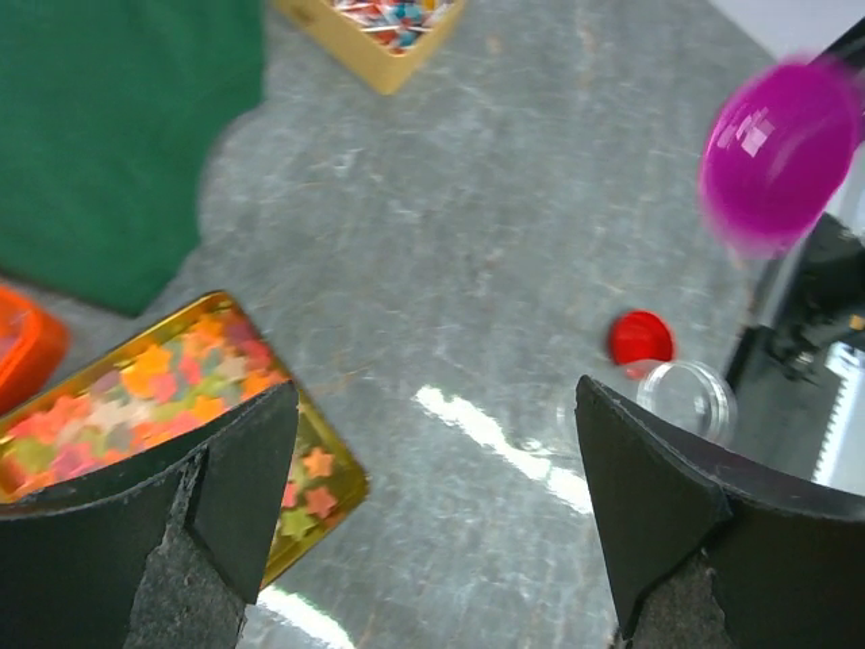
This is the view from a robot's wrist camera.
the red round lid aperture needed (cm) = 4
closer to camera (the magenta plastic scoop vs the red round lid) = magenta plastic scoop
